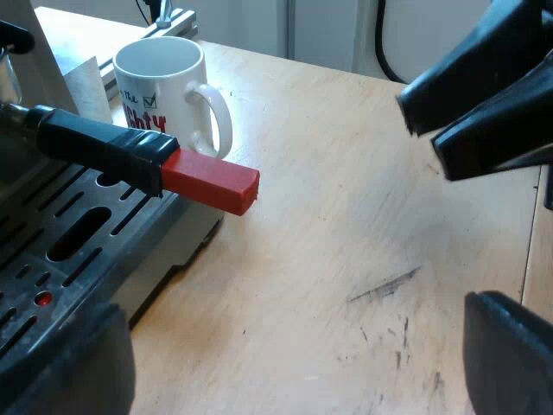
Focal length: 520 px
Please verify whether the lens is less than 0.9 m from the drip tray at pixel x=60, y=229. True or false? True
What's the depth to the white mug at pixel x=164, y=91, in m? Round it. ~0.45 m
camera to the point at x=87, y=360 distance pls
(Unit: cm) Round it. ~10 cm
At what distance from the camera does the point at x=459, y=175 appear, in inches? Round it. ~9 in
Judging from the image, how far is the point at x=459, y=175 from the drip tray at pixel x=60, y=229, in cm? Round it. ~27 cm
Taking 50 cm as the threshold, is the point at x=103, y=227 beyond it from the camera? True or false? False
